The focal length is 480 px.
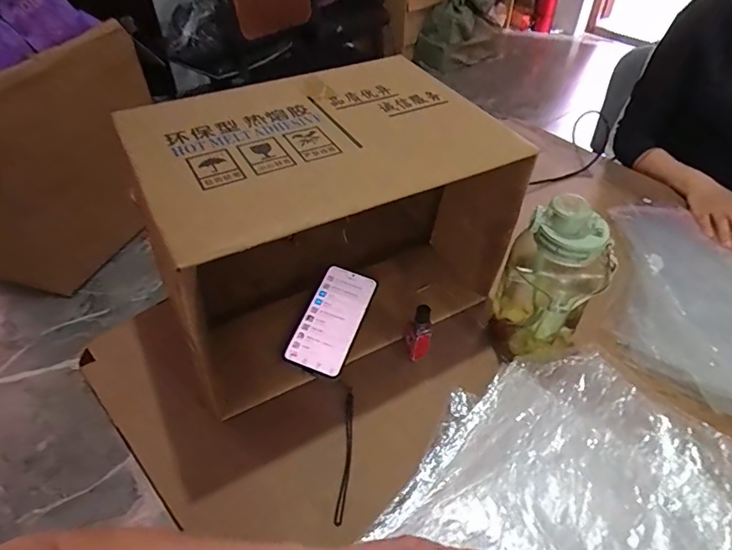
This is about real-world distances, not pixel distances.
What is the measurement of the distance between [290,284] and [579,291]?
362 millimetres

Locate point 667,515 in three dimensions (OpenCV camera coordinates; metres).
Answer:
(0.297, 0.236, 0.472)

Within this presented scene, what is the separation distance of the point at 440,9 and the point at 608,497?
8.776 feet

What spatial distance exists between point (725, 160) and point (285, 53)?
1.688 meters

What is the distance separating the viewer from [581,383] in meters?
0.551

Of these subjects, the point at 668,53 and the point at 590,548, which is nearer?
the point at 590,548

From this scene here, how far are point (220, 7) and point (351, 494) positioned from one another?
1.580 m

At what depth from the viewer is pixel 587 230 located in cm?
50.1

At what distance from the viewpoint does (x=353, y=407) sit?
56.3 centimetres

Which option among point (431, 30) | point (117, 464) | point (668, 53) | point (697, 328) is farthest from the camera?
point (431, 30)

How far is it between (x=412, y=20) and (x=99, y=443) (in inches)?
93.99

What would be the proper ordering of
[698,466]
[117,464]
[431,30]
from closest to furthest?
[698,466], [117,464], [431,30]

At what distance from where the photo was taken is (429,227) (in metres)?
0.707

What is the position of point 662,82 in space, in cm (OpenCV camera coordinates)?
(57.6, -37.4, 93.3)

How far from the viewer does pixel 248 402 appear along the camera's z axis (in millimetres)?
561

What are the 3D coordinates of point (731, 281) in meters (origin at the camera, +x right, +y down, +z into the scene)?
(0.547, 0.009, 0.717)

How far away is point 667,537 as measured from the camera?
460 mm

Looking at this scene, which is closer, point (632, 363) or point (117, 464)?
point (632, 363)

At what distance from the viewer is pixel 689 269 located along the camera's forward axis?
2.427ft

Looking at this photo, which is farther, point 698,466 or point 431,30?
point 431,30

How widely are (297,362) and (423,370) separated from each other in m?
0.157

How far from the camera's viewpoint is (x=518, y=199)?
589mm

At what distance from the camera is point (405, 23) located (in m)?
2.526
